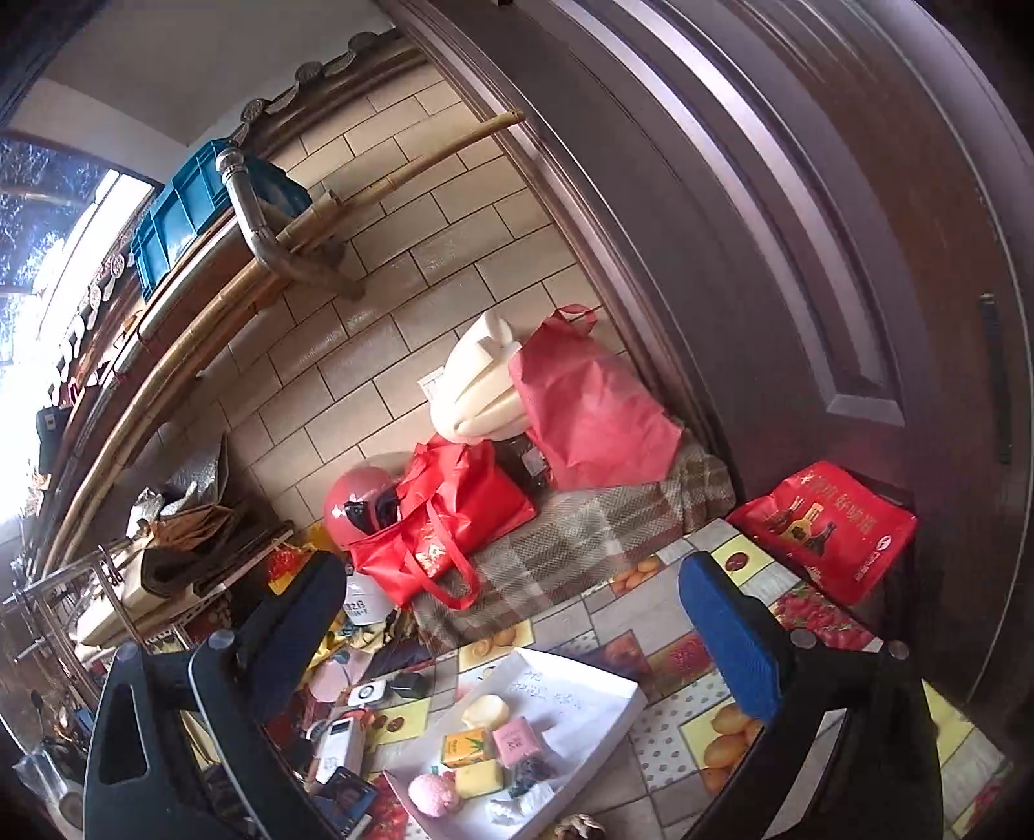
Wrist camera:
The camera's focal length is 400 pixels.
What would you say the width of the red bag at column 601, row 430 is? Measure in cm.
roughly 23.0 cm

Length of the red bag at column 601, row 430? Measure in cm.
Around 34.4 cm long.

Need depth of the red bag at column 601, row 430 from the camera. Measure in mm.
Depth: 711 mm.

